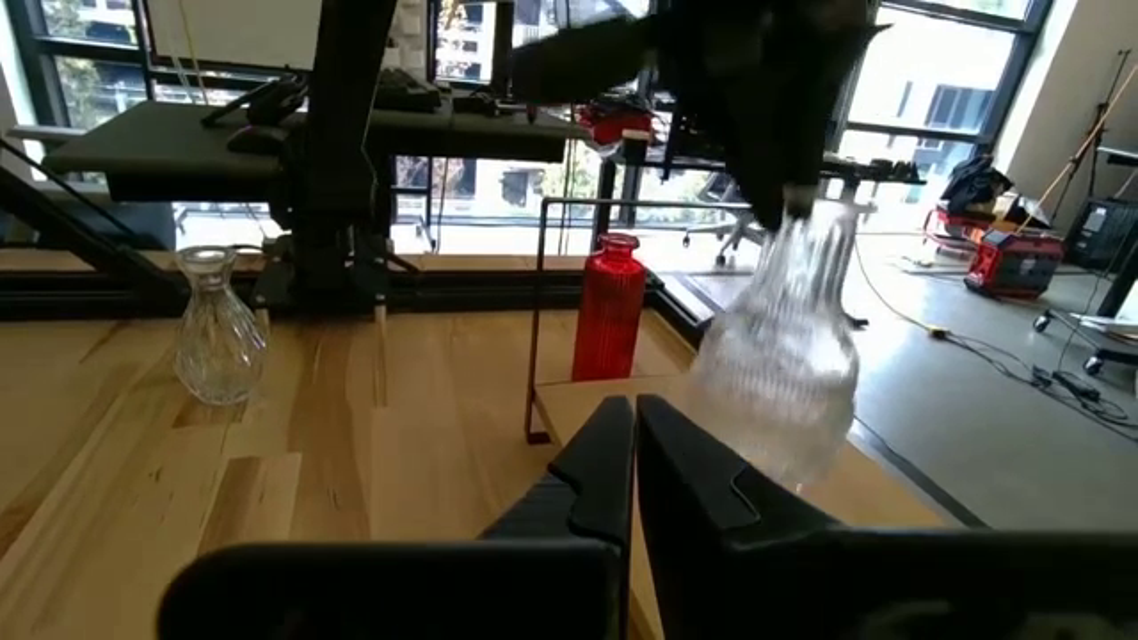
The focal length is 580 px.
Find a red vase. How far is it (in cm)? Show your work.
Position in the image: (607, 319)
Edges: (582, 304), (640, 312)
Apparent size = √((640 − 582)² + (312 − 304)²) = 59 px
Real size ≈ 4.9 cm
Distance = focal length × real size ÷ apparent size = 580 × 4.9 ÷ 59 = 48.2 cm
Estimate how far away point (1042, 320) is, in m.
3.259
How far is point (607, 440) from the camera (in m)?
0.083
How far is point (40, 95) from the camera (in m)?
2.854
